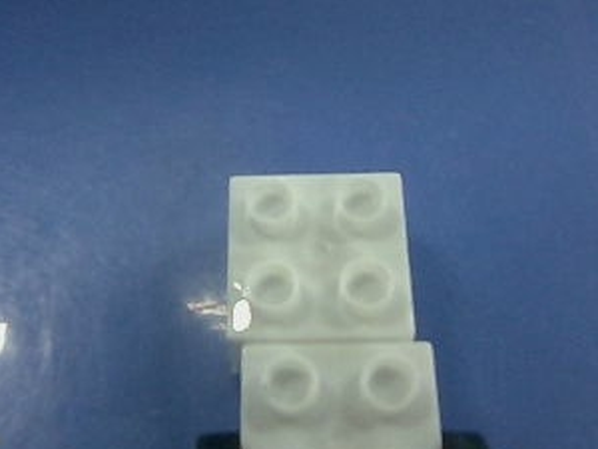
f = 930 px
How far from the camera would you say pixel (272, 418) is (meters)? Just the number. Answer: 0.150
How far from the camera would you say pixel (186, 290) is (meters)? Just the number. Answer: 0.184
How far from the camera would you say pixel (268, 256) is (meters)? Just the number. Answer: 0.165
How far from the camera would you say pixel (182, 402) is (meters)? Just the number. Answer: 0.173
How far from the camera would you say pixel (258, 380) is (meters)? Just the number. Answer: 0.153
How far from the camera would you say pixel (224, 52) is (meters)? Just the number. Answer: 0.211
